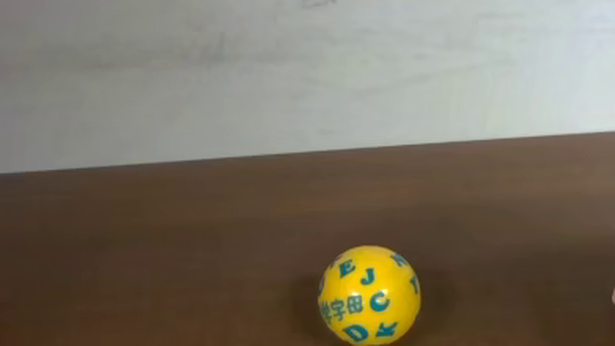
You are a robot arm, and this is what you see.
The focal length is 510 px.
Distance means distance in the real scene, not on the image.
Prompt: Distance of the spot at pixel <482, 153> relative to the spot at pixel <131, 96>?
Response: Around 40.4 centimeters, point to point.

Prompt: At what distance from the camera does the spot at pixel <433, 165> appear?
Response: 56.0 centimeters.

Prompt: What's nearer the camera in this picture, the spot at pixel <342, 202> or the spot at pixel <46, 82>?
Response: The spot at pixel <342, 202> is closest.

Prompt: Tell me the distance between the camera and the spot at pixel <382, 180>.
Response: Looks like 54.3 centimeters.

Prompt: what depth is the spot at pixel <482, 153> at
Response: Close to 57.2 centimeters.

